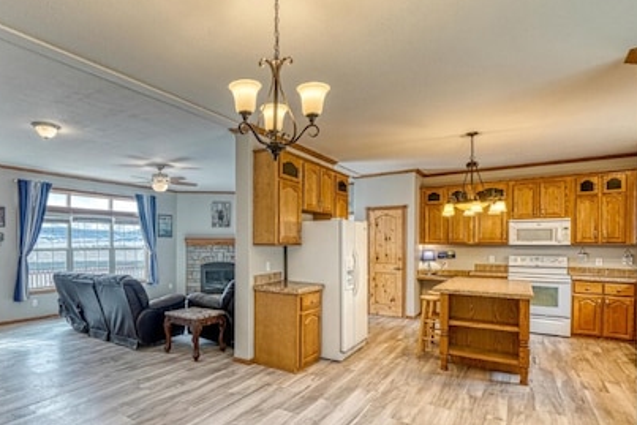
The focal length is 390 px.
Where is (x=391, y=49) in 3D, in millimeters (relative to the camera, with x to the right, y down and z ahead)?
(455, -1097, 2801)

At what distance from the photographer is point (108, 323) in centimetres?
500

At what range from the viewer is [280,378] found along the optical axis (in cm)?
400

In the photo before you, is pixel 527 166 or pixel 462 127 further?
pixel 527 166

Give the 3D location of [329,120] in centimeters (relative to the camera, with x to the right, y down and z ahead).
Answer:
(7, -98, 430)

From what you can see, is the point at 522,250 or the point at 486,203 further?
the point at 522,250

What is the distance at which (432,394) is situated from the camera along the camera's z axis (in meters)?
3.84

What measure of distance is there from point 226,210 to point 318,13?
7724 mm

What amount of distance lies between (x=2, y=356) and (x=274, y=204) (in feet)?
12.7

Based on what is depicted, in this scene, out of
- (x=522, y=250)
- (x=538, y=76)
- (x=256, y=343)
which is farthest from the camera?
(x=522, y=250)

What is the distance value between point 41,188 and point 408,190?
659cm

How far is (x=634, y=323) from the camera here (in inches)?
245

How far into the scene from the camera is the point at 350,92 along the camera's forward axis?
354 centimetres

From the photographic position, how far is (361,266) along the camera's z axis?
5.20 m

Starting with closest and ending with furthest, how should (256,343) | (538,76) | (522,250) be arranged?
(538,76) → (256,343) → (522,250)

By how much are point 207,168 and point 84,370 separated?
380cm

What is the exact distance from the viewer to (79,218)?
7162mm

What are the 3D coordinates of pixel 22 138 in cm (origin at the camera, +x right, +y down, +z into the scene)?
(-372, -94, 437)

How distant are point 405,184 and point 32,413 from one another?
6366 mm

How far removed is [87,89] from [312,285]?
10.6 ft

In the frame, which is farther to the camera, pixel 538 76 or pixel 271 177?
pixel 271 177

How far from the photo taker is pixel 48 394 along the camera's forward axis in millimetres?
3208

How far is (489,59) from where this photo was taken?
3059 millimetres
